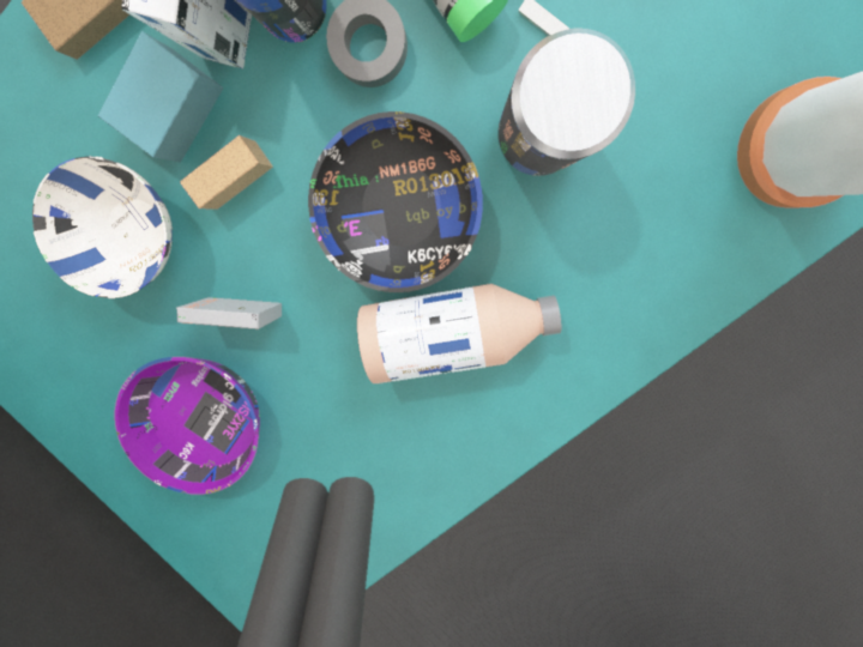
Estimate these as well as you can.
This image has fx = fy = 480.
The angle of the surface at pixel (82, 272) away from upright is 27 deg.
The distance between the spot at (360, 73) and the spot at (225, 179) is 0.130 m.
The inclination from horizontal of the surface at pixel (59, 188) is 66 deg.
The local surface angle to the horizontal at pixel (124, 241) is 1 deg.
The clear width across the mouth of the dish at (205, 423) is 0.123 m.
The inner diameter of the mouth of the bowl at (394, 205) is 0.121 m.
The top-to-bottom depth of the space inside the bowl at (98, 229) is 0.043 m.
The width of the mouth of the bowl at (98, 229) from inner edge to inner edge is 0.104 m.
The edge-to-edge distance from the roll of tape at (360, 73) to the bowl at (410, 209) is 0.034 m.
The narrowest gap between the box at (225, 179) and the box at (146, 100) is 0.023 m.
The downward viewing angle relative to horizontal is 77 deg.
